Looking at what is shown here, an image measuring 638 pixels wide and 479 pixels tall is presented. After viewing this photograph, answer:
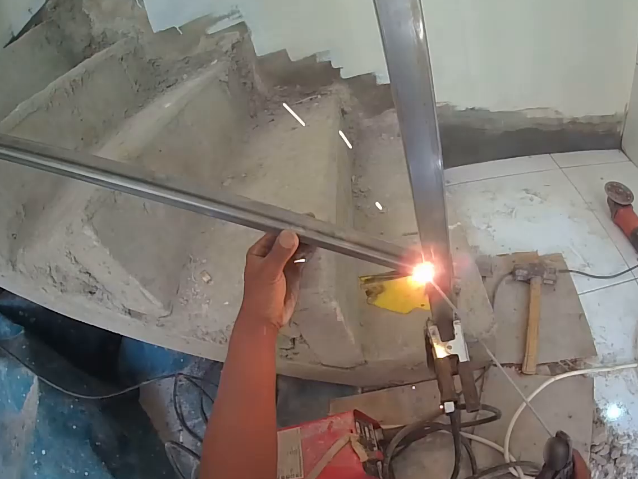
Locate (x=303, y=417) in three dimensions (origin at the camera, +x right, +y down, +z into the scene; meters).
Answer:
(-0.047, 0.384, 0.685)

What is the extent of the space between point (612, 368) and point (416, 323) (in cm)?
46.8

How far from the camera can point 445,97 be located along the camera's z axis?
0.957 m

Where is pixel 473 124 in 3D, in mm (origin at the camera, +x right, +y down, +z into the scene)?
(485, -389, 1005)

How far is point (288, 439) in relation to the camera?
1.574 ft

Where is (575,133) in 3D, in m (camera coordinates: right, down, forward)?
(0.899, -0.423, 0.960)

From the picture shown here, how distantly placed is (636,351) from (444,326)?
0.516 meters

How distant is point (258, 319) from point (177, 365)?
0.687 m

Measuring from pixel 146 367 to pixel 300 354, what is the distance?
0.633 metres

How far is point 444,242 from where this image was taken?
1.212ft

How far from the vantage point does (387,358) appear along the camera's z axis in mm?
587

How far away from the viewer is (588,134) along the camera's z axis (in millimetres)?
948

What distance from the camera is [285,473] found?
17.10 inches

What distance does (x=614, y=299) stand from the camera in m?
0.595

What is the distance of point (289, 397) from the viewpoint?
28.79 inches

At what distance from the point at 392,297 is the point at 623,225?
0.791 m

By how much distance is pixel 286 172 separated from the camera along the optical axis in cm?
69.0

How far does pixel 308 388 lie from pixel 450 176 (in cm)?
79.5
